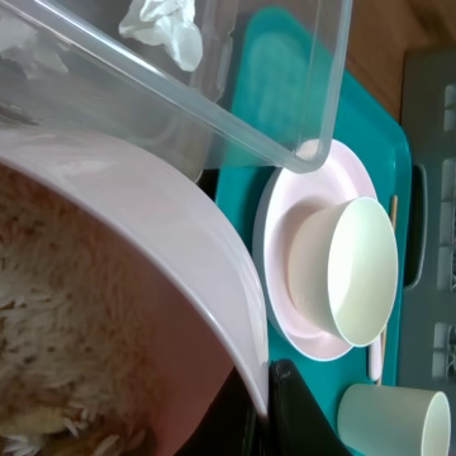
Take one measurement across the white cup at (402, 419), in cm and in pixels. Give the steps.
True size ~ 10.3 cm
Opposite edges: (337, 419), (450, 419)
Size in pixels = 450 - 337 = 113 px
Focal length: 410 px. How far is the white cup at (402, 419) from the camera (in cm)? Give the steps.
Distance from the camera = focal length * true size / size in pixels = 410 * 10.3 / 113 = 37.4 cm
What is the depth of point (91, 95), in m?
0.189
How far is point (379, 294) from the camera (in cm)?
37.5
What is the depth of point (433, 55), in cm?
51.8
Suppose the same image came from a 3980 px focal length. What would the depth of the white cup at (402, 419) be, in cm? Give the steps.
Distance from the camera = focal length * true size / size in pixels = 3980 * 10.3 / 113 = 362.8 cm
